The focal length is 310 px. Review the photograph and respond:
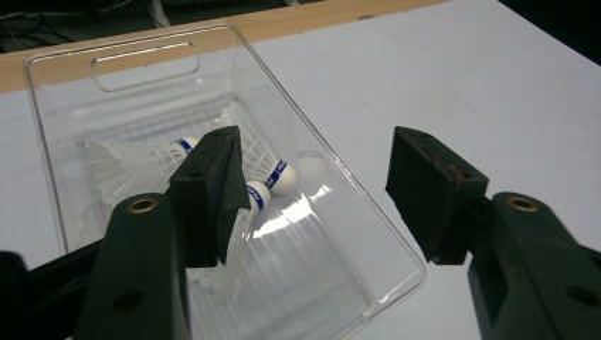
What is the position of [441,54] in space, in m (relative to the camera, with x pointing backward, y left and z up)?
(-0.435, -0.200, 0.165)

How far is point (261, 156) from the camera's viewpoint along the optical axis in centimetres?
24.0

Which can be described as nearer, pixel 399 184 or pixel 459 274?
pixel 399 184

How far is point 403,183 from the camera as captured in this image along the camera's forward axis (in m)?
0.10

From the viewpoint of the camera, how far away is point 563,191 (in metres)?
0.31

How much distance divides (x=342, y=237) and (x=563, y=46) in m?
0.53

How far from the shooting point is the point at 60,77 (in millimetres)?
234

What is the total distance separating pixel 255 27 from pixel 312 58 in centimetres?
11.9

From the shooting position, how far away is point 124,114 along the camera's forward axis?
0.969 ft

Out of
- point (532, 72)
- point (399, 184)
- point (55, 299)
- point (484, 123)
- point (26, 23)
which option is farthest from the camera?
point (26, 23)

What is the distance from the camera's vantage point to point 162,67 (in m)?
0.34

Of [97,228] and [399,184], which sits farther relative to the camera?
[97,228]

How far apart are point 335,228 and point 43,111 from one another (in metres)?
0.22

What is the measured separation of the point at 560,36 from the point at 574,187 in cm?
37.9

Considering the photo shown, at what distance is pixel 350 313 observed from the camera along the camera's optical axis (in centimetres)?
21.5

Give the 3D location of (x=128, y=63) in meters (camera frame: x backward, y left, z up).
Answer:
(-0.361, 0.204, 0.127)

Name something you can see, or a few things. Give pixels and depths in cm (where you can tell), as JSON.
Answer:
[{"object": "clear plastic tray", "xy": [333, 166]}, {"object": "shuttlecocks", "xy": [274, 176], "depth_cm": 24.2}]

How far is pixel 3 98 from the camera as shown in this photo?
11.29 inches
